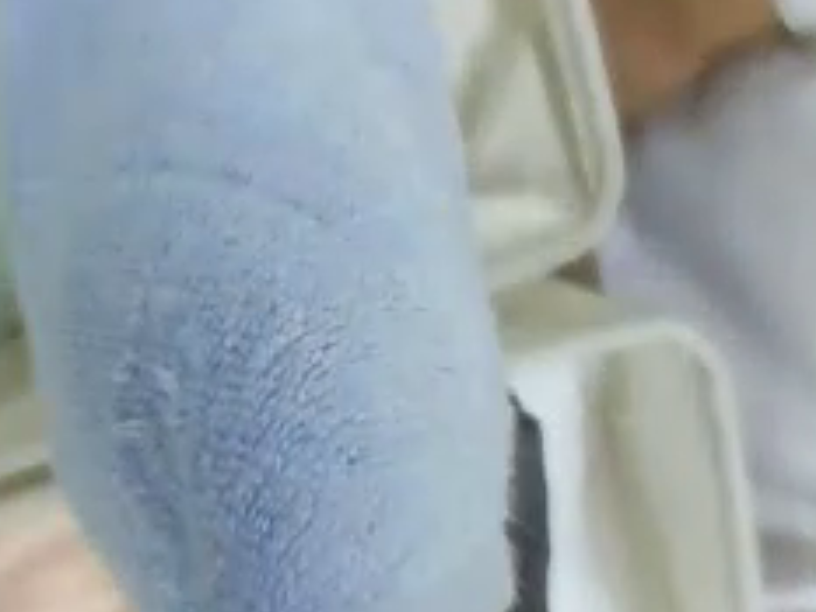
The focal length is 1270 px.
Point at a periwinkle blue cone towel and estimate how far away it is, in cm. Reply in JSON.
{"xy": [253, 299], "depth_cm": 12.3}
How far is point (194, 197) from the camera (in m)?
0.13
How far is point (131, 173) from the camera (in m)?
0.13
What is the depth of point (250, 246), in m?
0.12
